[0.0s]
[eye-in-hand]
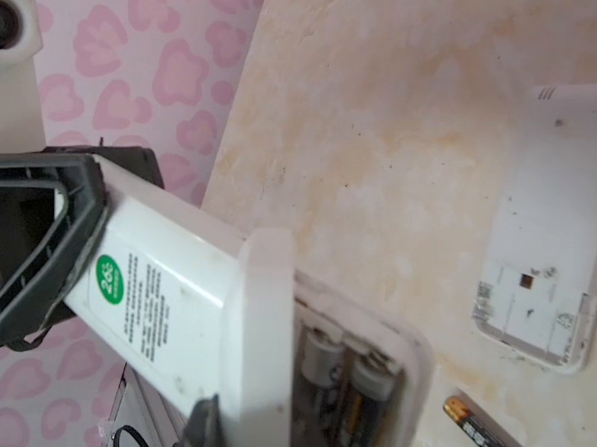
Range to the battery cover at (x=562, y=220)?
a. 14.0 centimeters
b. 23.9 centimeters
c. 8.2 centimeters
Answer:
b
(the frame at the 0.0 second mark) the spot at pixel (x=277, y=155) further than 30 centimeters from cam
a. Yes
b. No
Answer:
a
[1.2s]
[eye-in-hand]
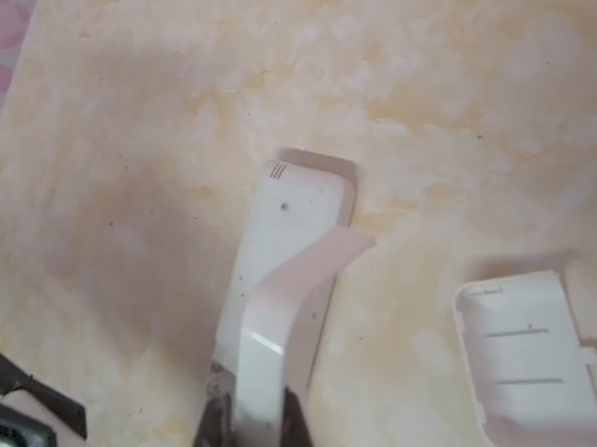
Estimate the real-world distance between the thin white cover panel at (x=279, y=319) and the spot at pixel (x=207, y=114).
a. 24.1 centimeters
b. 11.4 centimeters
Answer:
a
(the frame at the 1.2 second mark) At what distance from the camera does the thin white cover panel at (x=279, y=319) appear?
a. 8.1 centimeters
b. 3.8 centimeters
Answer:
a
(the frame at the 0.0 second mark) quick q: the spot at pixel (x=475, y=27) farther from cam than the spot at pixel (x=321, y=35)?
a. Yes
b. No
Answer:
b
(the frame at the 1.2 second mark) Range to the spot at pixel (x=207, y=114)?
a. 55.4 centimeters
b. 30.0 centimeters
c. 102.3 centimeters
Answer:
b
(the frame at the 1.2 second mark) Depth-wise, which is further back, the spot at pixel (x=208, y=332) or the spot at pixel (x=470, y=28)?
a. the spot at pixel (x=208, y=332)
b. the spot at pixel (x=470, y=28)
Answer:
a
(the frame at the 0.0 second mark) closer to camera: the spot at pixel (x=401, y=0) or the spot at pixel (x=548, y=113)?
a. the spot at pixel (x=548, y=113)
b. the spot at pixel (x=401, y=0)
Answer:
a
